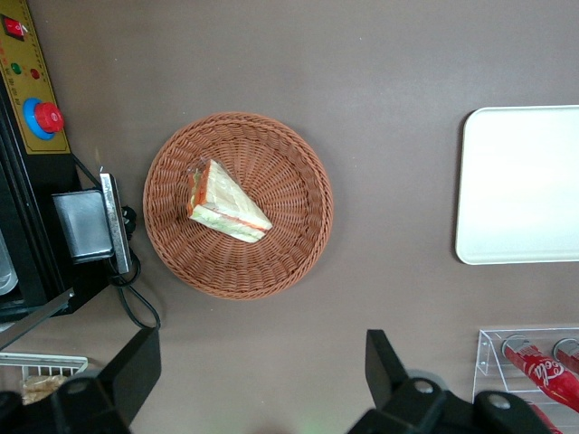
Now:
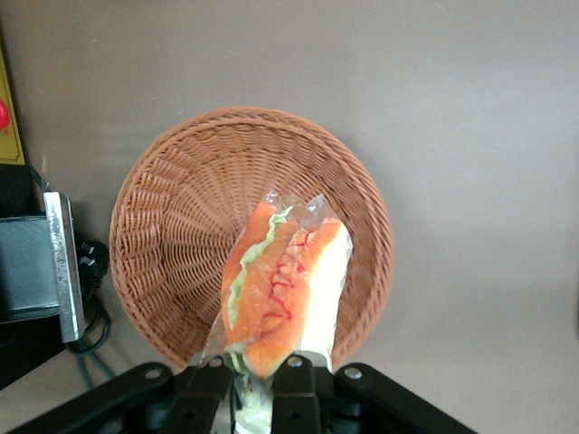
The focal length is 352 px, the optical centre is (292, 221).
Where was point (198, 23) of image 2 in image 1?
[194, 48]
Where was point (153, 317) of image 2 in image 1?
[176, 256]
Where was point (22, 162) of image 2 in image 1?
[68, 151]
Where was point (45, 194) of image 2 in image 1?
[100, 175]
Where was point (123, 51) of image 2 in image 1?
[139, 68]
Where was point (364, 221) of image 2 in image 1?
[314, 184]
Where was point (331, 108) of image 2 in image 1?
[291, 108]
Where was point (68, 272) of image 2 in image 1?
[119, 227]
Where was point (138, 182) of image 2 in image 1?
[162, 164]
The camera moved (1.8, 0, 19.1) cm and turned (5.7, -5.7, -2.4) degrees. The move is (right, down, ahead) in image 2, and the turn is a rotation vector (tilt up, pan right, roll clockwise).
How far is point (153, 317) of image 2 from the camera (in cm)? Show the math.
Same point in image 1: (176, 256)
Lens distortion: small
Corrected for the turn = (176, 256) rotated by (-5.7, 5.7, 2.4) degrees = (210, 286)
Shift in x = 210 - 153 = 57 px
Pixels from centre = 210 - 292 = -82 px
Depth = (focal length × move right - pixels from centre × move ahead) / shift = (352 × 1.8 - (-82) × 19.1) / 57 = (633.6 - (-1566.2)) / 57 = 2199.8 / 57 = 38.6 cm
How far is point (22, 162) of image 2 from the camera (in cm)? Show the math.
Same point in image 1: (68, 151)
Lens distortion: small
Corrected for the turn = (68, 151) rotated by (-5.7, 5.7, 2.4) degrees = (119, 182)
Shift in x = 119 - 22 = 97 px
Pixels from centre = 119 - 292 = -173 px
Depth = (focal length × move right - pixels from centre × move ahead) / shift = (352 × 1.8 - (-173) × 19.1) / 97 = (633.6 - (-3304.3)) / 97 = 3937.9 / 97 = 40.6 cm
